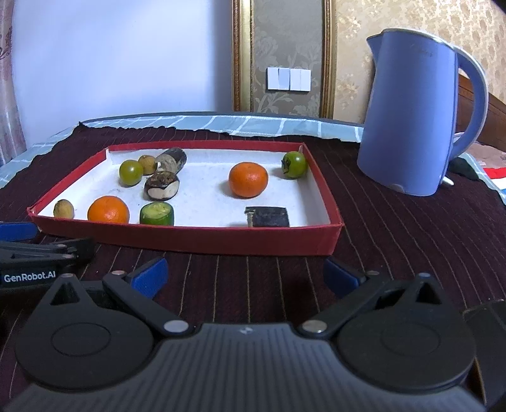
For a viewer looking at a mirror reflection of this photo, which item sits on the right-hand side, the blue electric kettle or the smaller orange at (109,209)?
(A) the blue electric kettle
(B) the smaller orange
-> B
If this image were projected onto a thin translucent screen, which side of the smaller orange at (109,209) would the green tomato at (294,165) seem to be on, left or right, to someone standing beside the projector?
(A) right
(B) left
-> A
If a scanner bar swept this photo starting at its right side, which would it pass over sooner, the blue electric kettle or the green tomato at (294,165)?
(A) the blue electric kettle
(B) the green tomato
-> A
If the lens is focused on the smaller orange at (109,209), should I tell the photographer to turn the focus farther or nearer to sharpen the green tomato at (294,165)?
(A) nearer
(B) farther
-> B
